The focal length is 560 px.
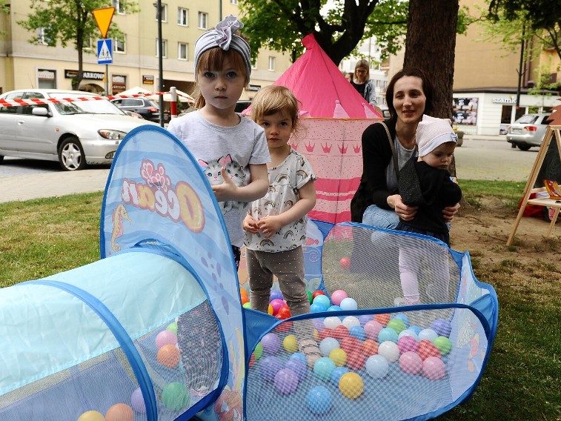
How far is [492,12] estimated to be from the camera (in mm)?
6102

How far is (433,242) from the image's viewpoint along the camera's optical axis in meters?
2.81

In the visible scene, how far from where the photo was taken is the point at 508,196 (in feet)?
26.2

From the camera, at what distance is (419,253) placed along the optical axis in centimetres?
287

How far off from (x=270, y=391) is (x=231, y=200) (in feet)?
2.60

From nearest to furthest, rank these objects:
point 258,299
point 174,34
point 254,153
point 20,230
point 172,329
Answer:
point 172,329 < point 254,153 < point 258,299 < point 20,230 < point 174,34

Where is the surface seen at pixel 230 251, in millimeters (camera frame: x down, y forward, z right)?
(132, 1792, -162)

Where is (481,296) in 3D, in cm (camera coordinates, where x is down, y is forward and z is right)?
(36, 233, 84)

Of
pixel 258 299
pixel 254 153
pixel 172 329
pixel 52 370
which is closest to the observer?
pixel 52 370

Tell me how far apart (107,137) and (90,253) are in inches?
217

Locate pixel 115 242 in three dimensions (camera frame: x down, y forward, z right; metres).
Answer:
(0.14, 2.43, -0.72)

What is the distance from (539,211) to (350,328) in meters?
5.47

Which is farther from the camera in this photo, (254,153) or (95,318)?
(254,153)

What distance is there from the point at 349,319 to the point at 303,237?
0.88 meters

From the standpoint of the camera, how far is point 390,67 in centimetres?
5237

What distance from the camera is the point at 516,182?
9.90 metres

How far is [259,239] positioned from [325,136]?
8.40 ft

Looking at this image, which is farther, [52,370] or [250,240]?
[250,240]

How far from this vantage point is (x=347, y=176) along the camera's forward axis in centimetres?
517

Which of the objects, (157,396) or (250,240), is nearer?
(157,396)

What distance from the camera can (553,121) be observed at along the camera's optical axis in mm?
6779

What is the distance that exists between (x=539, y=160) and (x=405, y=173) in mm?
2892

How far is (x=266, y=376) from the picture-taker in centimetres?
200
